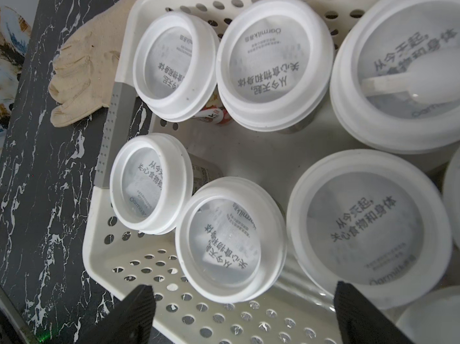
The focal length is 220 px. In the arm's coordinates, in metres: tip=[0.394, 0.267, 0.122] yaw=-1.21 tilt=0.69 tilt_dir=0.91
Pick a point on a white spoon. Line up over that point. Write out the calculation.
White spoon: at (446, 75)
Where the gripper would land: (264, 276)
Gap right in the picture ~ 0.084 m
Gap up in the picture ~ 0.090 m
Picture right, in the arm's axes = (cos(yaw), sin(yaw)) = (cos(-1.21), sin(-1.21)) = (0.353, -0.936)
Picture up, in the arm's axes = (-sin(yaw), cos(yaw)) = (0.936, 0.353)
Move = gap right * picture right + gap up * picture up = 0.084 * (0.353, -0.936) + 0.090 * (0.936, 0.353) = (0.114, -0.047) m
Target = tip + move = (0.394, 0.267) + (0.114, -0.047) = (0.508, 0.220) m
Length of the move = sqrt(0.114**2 + (-0.047)**2) = 0.123 m
Lined up before the move (within 0.02 m)? 0.123 >= 0.02, so no
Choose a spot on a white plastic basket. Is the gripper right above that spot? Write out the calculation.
White plastic basket: at (290, 329)
Where the gripper would land: (264, 276)
Gap right in the picture ~ 0.002 m
Gap up in the picture ~ -0.052 m
Picture right, in the arm's axes = (cos(yaw), sin(yaw)) = (cos(-1.21), sin(-1.21)) = (0.353, -0.936)
Picture up, in the arm's axes = (-sin(yaw), cos(yaw)) = (0.936, 0.353)
Move = gap right * picture right + gap up * picture up = 0.002 * (0.353, -0.936) + (-0.052) * (0.936, 0.353) = (-0.048, -0.020) m
Target = tip + move = (0.394, 0.267) + (-0.048, -0.020) = (0.346, 0.247) m
Length of the move = sqrt((-0.048)**2 + (-0.020)**2) = 0.052 m
Lined up (within 0.02 m)? 0.052 >= 0.02, so no
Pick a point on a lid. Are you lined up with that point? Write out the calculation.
Lid: at (277, 46)
Where the gripper would land: (264, 276)
Gap right in the picture ~ 0.008 m
Gap up in the picture ~ 0.122 m
Picture right, in the arm's axes = (cos(yaw), sin(yaw)) = (cos(-1.21), sin(-1.21)) = (0.353, -0.936)
Picture up, in the arm's axes = (-sin(yaw), cos(yaw)) = (0.936, 0.353)
Move = gap right * picture right + gap up * picture up = 0.008 * (0.353, -0.936) + 0.122 * (0.936, 0.353) = (0.117, 0.036) m
Target = tip + move = (0.394, 0.267) + (0.117, 0.036) = (0.511, 0.303) m
Length of the move = sqrt(0.117**2 + 0.036**2) = 0.122 m
Lined up (within 0.02 m)? 0.122 >= 0.02, so no
